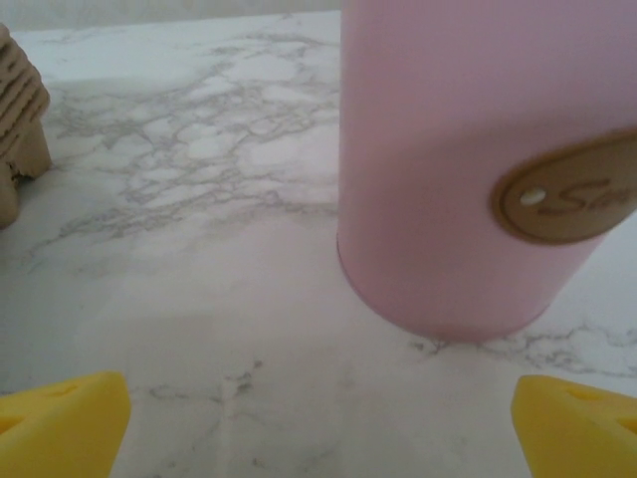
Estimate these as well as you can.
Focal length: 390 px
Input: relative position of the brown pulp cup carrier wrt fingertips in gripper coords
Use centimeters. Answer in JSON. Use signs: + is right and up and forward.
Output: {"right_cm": -16.8, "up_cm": 2.3, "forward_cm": 14.7}
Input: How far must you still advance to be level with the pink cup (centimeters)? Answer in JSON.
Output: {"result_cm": 1.9}
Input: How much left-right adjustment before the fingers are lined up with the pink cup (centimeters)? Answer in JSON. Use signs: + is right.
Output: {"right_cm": 2.9}
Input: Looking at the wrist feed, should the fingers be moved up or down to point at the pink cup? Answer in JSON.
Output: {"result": "up"}
